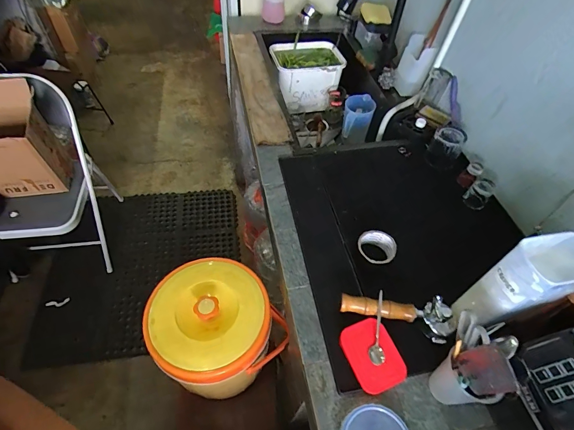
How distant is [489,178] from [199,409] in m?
1.278

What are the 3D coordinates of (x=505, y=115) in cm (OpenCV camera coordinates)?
(53.5, -24.3, 82.2)

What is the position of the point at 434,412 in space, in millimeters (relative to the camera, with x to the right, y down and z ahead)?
(255, 339, 578)

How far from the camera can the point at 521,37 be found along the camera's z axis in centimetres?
78.1

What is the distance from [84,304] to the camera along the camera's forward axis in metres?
1.518

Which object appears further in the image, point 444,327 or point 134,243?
point 134,243

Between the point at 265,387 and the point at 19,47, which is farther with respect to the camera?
the point at 19,47

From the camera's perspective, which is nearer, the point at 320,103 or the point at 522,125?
the point at 522,125

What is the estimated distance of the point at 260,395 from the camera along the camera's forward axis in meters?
1.235

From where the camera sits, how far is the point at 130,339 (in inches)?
57.43

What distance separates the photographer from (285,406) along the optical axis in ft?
3.791

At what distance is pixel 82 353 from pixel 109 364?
0.124 meters

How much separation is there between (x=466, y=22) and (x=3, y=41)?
2447 mm

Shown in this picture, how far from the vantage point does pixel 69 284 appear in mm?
1535

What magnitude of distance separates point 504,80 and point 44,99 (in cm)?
159.1

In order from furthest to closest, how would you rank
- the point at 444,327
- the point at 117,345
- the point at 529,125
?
the point at 117,345 > the point at 529,125 > the point at 444,327

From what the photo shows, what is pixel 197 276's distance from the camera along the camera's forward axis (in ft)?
2.817

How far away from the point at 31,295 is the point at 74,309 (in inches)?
7.44

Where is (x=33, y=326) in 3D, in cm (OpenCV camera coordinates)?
(-107.5, 47.2, 142.1)

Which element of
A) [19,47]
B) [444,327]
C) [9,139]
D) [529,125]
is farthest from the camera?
[19,47]

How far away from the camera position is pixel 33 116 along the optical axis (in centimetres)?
121.5

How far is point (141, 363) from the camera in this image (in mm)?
1404

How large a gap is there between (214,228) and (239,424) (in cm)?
94.6
